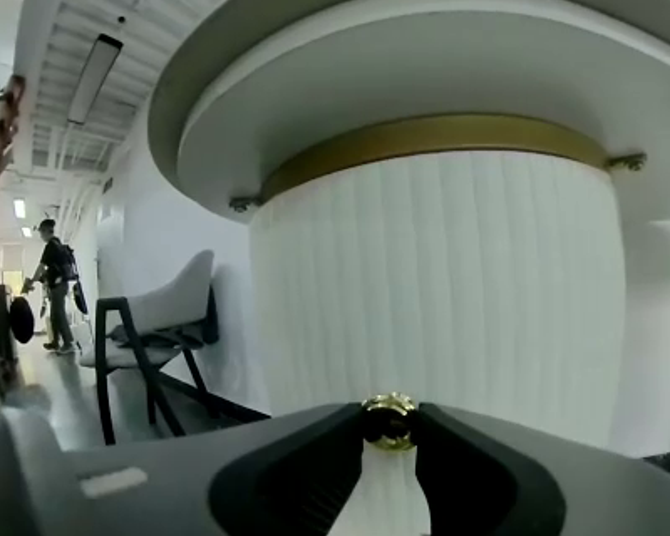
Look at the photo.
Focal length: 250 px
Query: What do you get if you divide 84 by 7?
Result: 84 divided by 7 is 12.
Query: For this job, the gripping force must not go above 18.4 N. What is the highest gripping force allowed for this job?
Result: 18.4 N
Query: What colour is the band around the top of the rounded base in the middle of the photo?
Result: The band is gold.
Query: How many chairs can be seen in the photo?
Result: Just one.
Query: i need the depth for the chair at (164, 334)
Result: roughly 812 millimeters
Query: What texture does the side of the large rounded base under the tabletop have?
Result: It has vertical ribs running up and down it.
